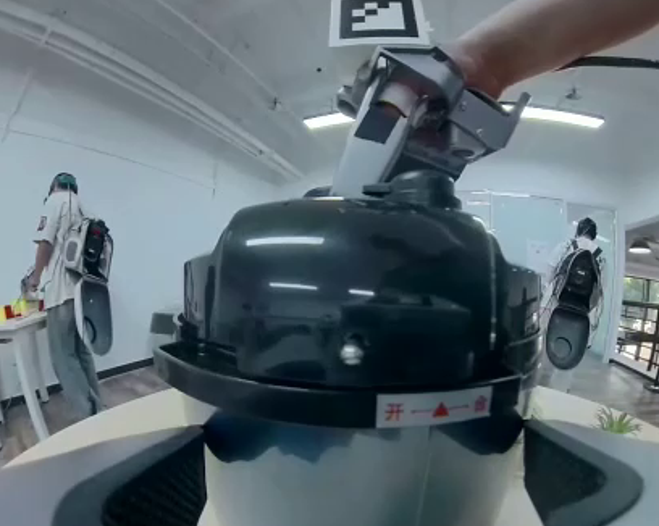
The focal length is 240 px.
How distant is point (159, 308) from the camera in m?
2.565

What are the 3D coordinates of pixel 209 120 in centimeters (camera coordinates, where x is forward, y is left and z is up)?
(268.2, 141.8, 167.7)

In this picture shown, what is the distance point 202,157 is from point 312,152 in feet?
6.337

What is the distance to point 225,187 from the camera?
3.535 metres

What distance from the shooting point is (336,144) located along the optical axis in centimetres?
422.9

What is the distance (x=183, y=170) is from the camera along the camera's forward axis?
2908 mm

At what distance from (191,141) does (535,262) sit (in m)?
4.951

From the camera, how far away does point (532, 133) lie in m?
2.908

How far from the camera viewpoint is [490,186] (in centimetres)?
319.0

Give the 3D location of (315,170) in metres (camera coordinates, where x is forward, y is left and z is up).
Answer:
(4.383, 0.268, 1.648)

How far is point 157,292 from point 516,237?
470.4 centimetres

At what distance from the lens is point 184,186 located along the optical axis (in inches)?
115.97

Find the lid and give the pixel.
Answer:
(351, 284)

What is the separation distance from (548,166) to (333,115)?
319.8 cm

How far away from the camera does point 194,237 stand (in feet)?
10.082
